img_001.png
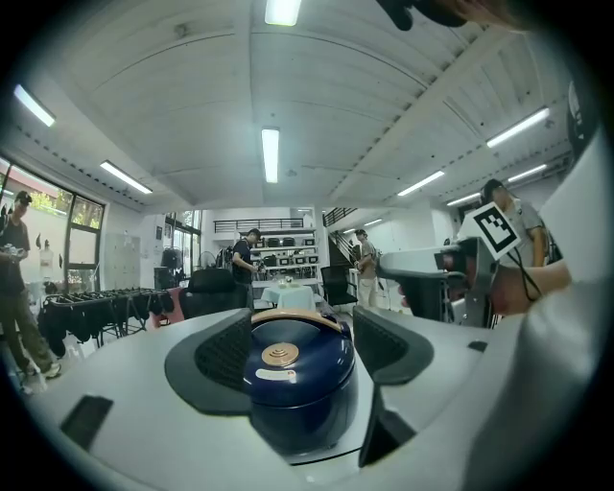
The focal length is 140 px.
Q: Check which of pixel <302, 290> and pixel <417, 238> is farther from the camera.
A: Pixel <417, 238>.
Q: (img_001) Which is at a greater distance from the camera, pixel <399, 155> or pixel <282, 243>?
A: Pixel <282, 243>.
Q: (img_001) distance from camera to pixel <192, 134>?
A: 1.37 m.
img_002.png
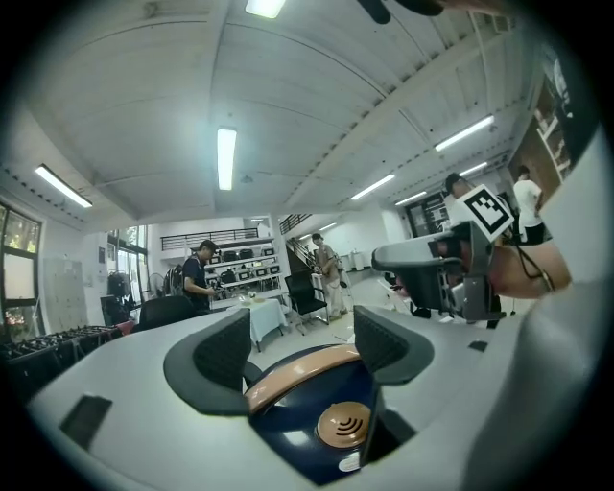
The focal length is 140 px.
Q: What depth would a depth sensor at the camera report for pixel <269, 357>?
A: 1.61 m.
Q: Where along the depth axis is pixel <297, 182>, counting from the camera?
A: 3.05 m.
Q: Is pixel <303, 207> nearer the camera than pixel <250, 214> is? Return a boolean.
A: False
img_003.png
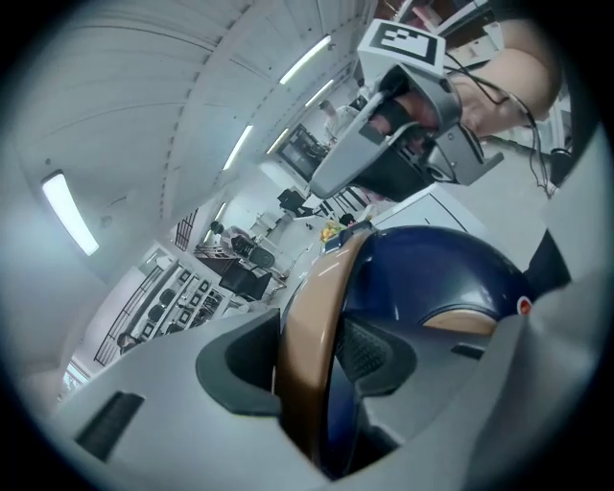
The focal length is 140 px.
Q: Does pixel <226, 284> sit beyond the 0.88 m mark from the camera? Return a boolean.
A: True
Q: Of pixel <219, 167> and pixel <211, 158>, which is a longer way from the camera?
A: Pixel <219, 167>.
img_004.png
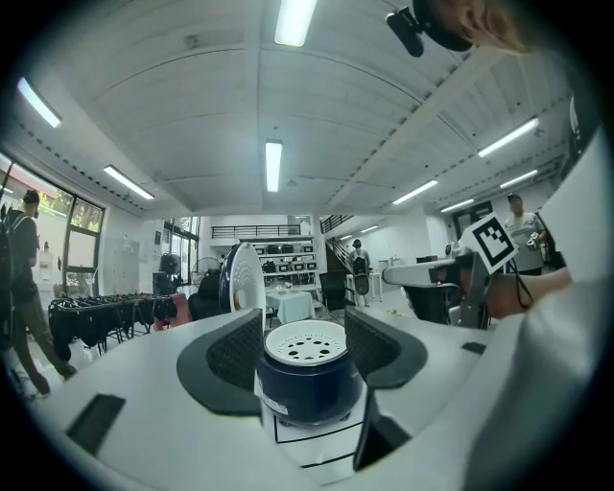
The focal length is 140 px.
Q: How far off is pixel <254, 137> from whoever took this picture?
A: 1.43 m.
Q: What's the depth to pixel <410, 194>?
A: 2.78 m.
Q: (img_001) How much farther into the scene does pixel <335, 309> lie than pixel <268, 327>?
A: 2.69 m.
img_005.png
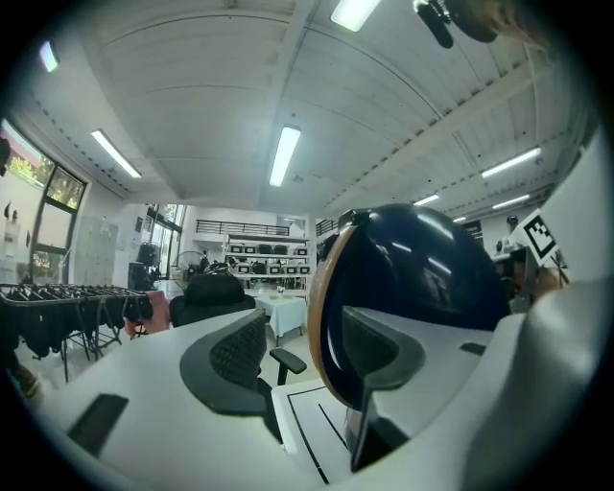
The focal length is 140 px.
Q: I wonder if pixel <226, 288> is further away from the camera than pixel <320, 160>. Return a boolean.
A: False
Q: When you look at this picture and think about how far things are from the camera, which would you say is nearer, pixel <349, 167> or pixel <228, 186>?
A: Pixel <349, 167>.
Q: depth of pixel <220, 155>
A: 1.86 m.
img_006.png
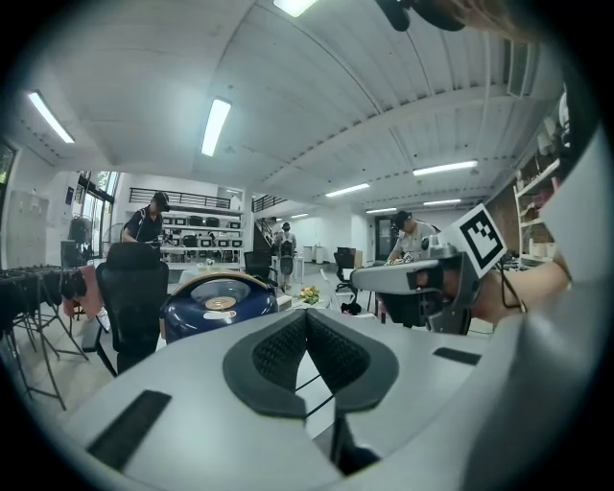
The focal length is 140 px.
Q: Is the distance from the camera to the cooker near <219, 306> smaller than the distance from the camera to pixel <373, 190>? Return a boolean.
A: True
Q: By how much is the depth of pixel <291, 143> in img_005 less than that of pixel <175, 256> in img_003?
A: 1.01 m.
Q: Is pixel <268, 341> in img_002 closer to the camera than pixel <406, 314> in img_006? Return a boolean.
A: False
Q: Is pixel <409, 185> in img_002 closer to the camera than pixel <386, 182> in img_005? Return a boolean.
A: False
